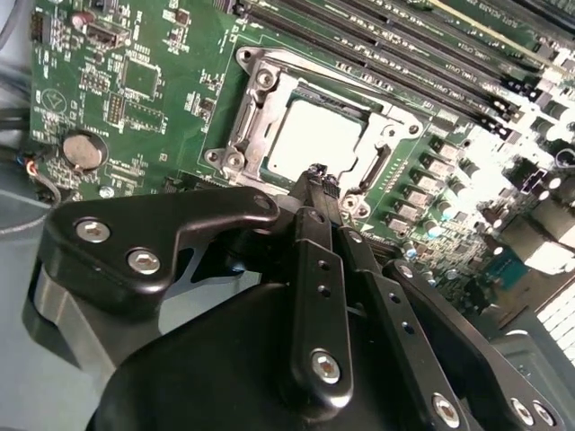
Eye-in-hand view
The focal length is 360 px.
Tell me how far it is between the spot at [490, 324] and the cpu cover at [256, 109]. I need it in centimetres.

20.5 cm

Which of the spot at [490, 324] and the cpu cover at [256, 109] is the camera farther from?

the spot at [490, 324]

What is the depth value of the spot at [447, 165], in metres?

0.193 m

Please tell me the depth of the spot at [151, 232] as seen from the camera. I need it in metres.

0.080 m

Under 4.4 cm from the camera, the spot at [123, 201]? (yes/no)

no

